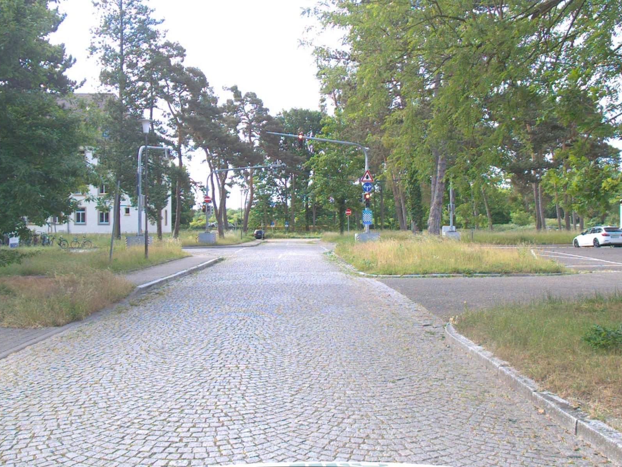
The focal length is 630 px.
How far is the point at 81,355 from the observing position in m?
7.85

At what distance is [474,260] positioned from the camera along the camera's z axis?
2119cm

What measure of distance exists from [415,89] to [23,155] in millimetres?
8164

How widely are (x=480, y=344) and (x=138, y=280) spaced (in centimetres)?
1176

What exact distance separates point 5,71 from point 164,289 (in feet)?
20.4

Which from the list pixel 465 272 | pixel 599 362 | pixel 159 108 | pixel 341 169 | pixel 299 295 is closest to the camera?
pixel 599 362

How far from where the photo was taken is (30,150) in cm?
1428

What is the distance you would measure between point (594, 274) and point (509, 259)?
290cm

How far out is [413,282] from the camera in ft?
56.7

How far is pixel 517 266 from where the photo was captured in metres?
20.7

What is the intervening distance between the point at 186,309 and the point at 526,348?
6.77 metres

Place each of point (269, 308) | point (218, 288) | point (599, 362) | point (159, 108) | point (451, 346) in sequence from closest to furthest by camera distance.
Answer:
1. point (599, 362)
2. point (451, 346)
3. point (269, 308)
4. point (218, 288)
5. point (159, 108)

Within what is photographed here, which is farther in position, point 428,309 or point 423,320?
point 428,309

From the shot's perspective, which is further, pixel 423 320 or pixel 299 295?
pixel 299 295

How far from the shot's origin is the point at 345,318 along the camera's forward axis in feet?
35.1

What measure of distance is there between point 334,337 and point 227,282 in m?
9.08

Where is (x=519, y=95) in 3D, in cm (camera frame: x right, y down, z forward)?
(335, -211, 1010)

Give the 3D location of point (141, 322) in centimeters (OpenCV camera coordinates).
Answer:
(-286, 143, 1056)

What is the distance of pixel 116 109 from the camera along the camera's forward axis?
171 ft

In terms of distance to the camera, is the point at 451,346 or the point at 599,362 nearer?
the point at 599,362

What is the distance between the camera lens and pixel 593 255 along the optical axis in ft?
90.1

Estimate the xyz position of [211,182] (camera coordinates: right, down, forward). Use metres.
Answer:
(-10.12, -4.92, 63.55)

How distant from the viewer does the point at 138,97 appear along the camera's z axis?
53.0 metres
